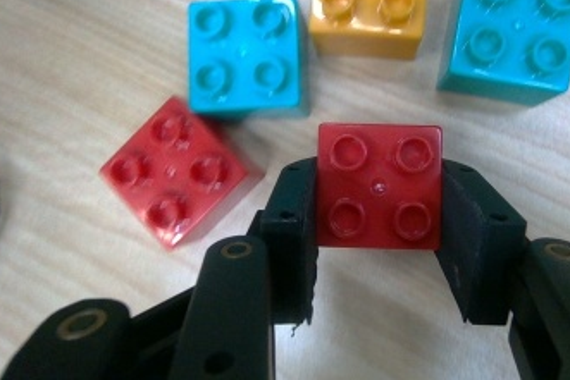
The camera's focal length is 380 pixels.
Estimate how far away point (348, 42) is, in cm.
10.9
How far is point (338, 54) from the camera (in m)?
0.120
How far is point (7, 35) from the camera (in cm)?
13.0
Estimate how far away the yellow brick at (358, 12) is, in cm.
10.5
